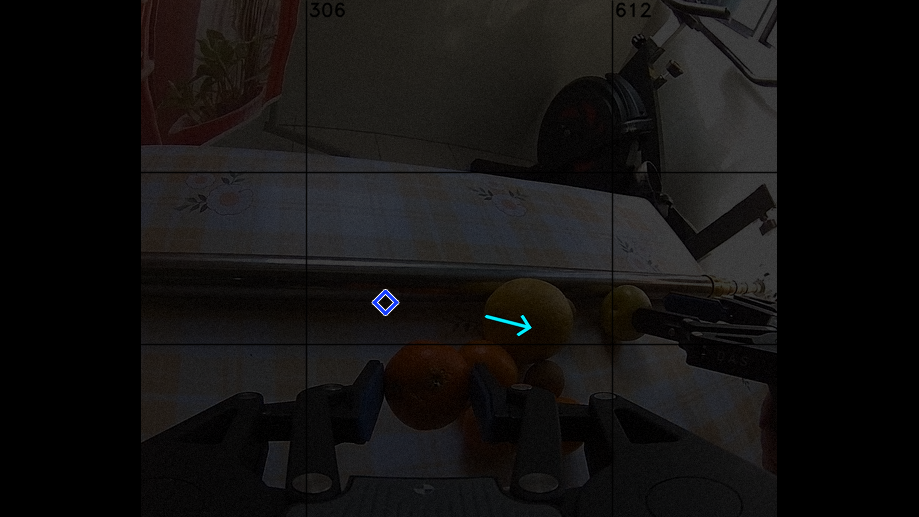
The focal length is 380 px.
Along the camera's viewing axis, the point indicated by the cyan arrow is 22.6 centimeters out.
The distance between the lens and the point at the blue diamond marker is 24.1 centimeters.
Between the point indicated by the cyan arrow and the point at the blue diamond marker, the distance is 9.2 centimeters.
